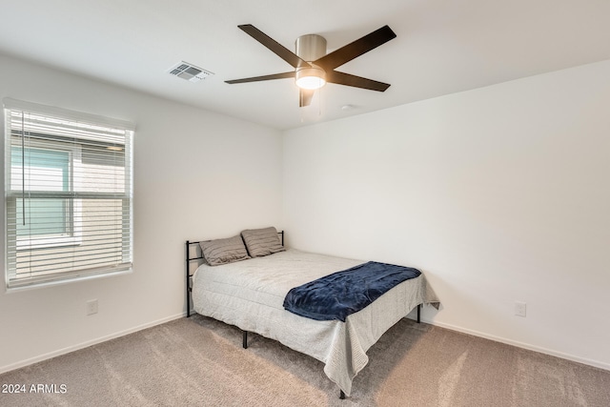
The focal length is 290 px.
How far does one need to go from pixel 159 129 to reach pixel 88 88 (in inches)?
27.0

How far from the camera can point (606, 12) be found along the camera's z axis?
1697 millimetres

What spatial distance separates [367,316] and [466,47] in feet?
6.93

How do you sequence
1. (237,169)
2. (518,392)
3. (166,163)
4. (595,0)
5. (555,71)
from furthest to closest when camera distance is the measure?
(237,169)
(166,163)
(555,71)
(518,392)
(595,0)

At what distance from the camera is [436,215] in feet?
10.3

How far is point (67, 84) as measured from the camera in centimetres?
254

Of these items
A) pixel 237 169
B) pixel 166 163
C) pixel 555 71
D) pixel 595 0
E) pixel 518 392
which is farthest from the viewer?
pixel 237 169

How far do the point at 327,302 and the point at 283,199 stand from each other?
265cm

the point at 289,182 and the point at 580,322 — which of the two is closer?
the point at 580,322

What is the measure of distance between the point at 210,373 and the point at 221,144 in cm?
257

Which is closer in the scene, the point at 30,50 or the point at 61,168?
the point at 30,50

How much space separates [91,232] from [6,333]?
3.04 ft

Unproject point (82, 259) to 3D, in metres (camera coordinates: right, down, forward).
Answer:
(-2.04, 0.51, 2.65)

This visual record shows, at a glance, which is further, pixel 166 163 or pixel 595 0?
pixel 166 163

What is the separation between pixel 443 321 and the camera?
308 cm

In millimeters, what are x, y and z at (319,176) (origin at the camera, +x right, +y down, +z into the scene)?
(211, -382, 4137)

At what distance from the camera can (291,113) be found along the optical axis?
12.1 feet

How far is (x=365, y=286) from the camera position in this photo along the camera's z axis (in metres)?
2.45

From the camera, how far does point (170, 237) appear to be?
3.23 m

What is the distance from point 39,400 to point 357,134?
3.77m

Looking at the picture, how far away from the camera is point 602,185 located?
2.34 metres

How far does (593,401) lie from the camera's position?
6.46ft

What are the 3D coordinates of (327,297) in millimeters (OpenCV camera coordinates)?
(171, 719, 2203)
